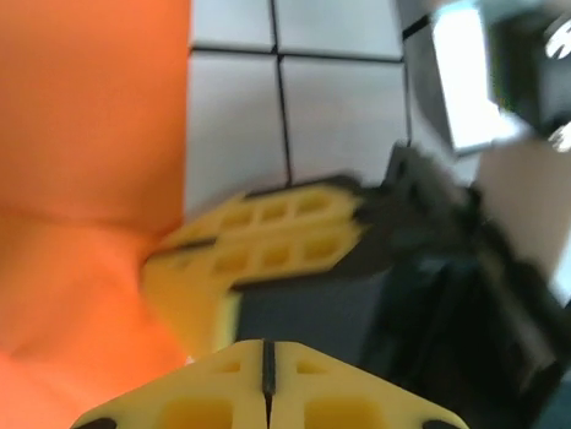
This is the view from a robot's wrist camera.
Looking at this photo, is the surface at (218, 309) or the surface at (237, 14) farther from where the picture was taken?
surface at (237, 14)
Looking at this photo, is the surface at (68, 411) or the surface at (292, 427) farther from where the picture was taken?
surface at (68, 411)
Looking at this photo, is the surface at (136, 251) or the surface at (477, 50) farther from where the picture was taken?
surface at (136, 251)
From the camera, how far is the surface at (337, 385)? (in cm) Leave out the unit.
7.5
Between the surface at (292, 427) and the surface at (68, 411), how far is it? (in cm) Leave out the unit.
9.8
